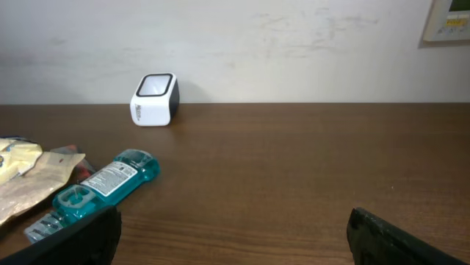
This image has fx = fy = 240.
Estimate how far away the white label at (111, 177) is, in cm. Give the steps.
Real size ≈ 5.6 cm
Edge pixels: (94, 189), (129, 166)
Size in the image = sqrt((129 - 94)^2 + (189 - 166)^2) = 42 px
Depth = focal length * real size / size in the image = 240 * 5.6 / 42 = 32.0 cm
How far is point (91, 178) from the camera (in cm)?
33.1
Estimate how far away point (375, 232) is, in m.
0.08
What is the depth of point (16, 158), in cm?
37.7
